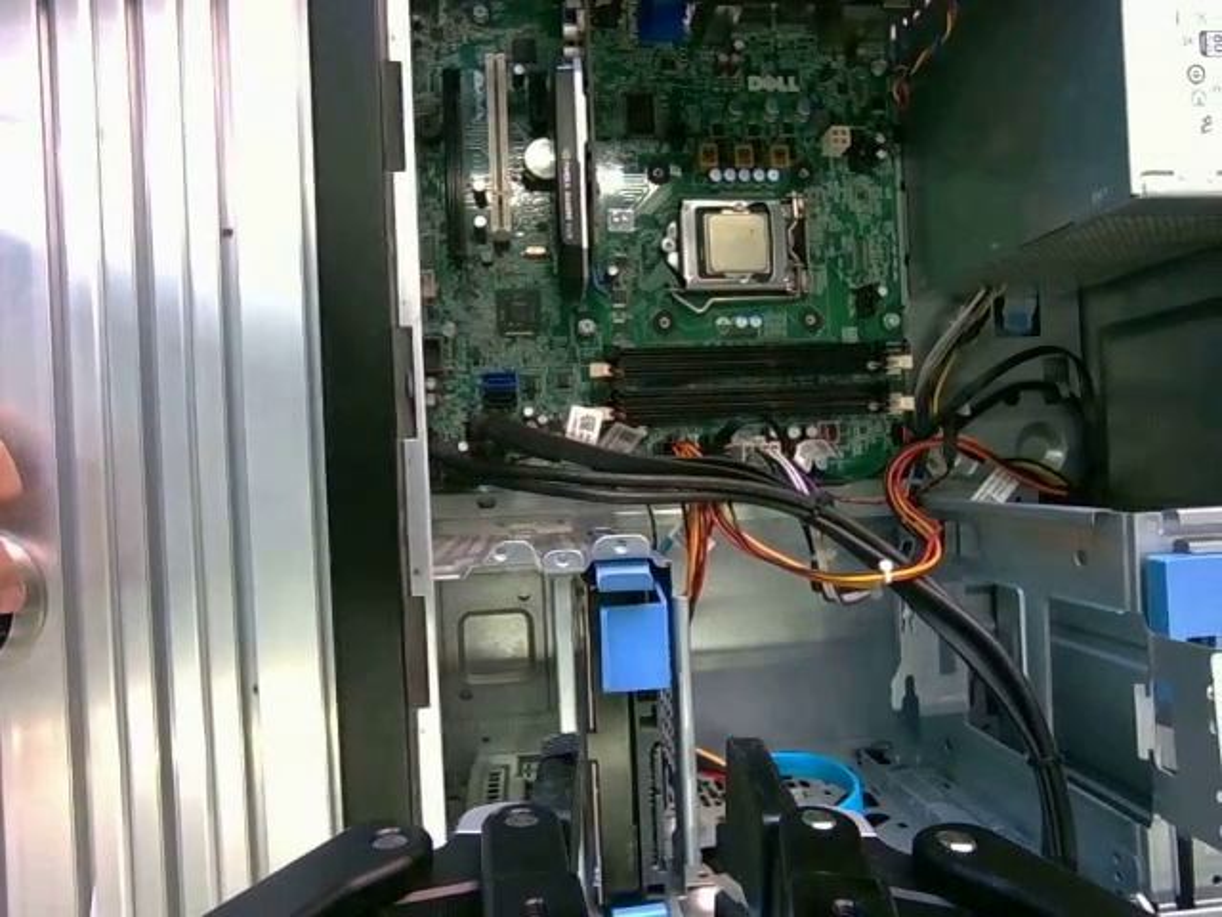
- teleop here, will the blue bracket at <634, 602> fit between the pads at 40 millimeters open?
- yes
- Sanity check: how long is the blue bracket at <634, 602> really? Roughly is fine.
- about 40 millimeters
- the depth at the motherboard at <659, 180>? Roughly is fine.
- about 371 millimeters
- Which would the camera see as farther away: the grey power supply box at <1062, 138> or the blue bracket at <634, 602>?
- the grey power supply box
